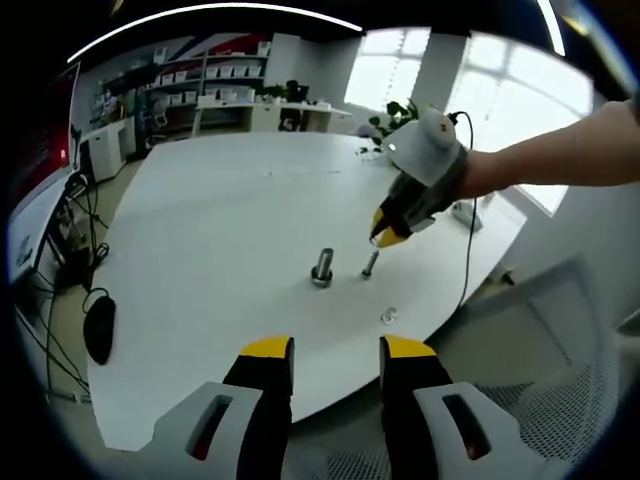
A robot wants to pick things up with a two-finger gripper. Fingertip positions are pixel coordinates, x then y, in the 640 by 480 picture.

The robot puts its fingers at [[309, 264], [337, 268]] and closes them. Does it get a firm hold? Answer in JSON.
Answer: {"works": true}

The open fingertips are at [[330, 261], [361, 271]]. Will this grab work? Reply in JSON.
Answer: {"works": false, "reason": "finger_hits_object"}

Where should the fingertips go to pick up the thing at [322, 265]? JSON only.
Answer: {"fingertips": [[308, 268], [339, 265]]}

